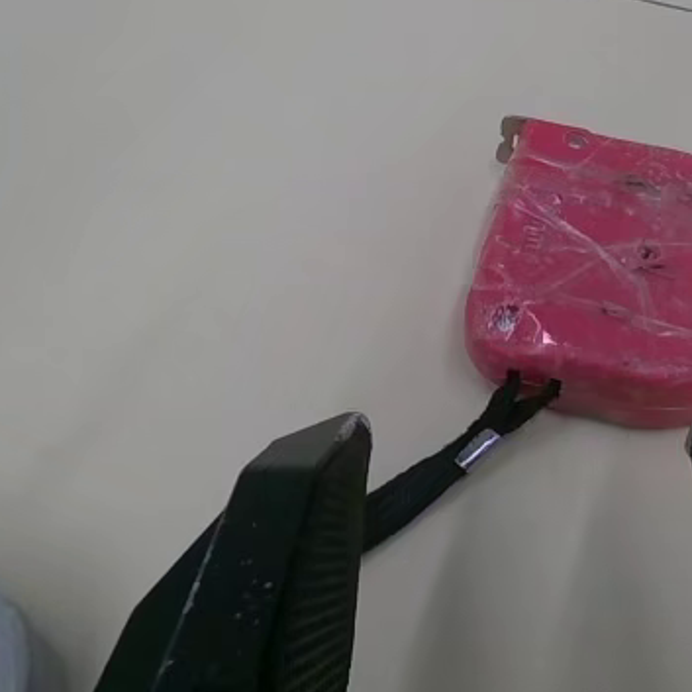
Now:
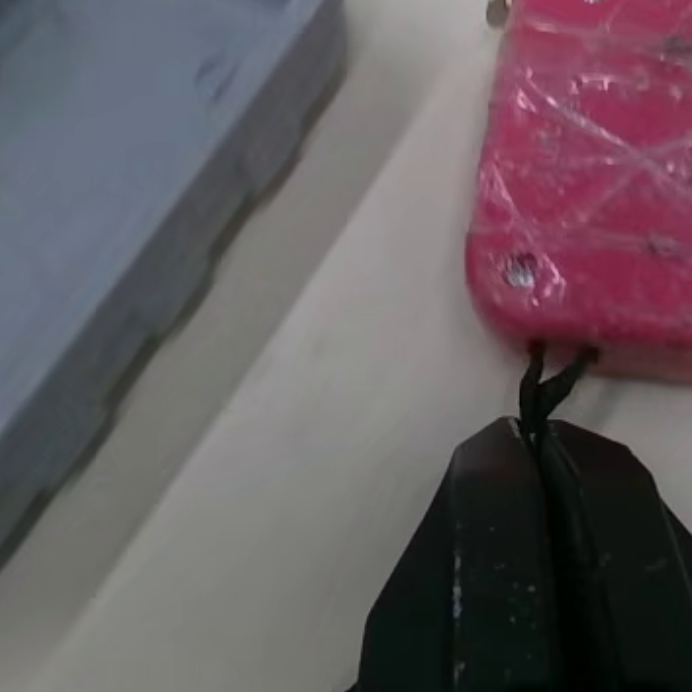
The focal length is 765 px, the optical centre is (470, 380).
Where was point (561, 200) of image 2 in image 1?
moved
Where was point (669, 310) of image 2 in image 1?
moved
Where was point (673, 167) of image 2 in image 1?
moved
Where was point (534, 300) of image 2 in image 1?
moved
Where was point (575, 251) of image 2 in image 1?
moved
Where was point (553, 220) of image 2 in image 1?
moved
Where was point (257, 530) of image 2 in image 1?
out of view
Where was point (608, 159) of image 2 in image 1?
moved
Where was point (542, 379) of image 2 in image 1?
on the gripper
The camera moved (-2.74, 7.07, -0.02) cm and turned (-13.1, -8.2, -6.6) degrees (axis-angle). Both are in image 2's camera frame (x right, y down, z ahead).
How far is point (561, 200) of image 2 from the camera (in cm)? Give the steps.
Same point in image 1: it moved, so can't triangulate
Depth ≈ 10.0 cm
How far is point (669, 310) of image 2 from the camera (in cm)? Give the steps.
Same point in image 1: it moved, so can't triangulate
Depth ≈ 9.4 cm
